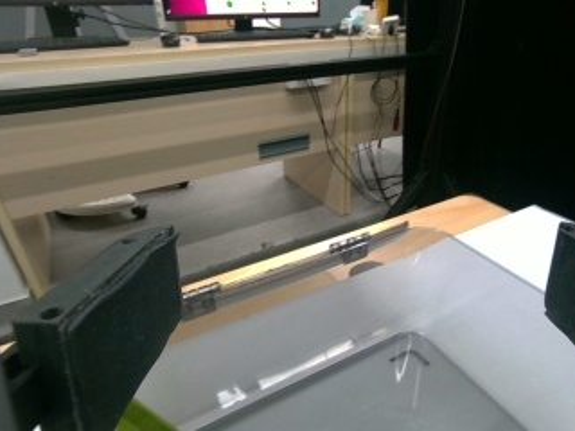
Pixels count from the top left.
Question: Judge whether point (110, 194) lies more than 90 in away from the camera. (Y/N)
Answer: N

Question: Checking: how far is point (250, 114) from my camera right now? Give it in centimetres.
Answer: Its depth is about 134.3 cm.

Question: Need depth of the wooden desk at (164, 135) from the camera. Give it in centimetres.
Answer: Looks like 126.7 cm.

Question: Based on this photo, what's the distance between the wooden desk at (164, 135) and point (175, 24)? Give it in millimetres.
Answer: roughly 581 mm

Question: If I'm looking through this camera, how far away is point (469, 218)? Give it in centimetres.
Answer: Roughly 49.0 cm.

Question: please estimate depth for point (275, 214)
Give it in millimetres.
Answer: Somewhere near 1814 mm.

